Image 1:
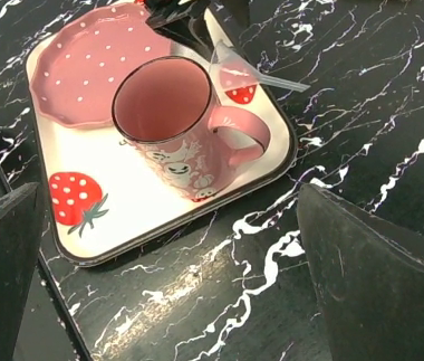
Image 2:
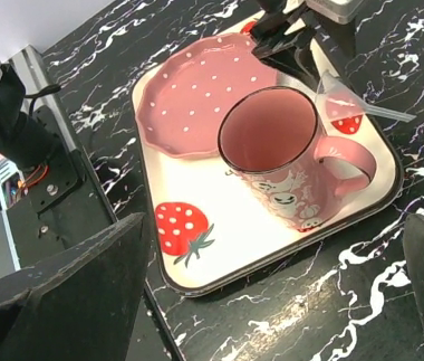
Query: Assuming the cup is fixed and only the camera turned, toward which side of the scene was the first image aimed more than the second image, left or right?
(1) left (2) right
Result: (2)
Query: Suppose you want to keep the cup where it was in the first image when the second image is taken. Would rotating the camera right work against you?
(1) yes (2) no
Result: (2)
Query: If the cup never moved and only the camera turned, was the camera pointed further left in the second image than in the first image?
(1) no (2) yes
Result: (2)
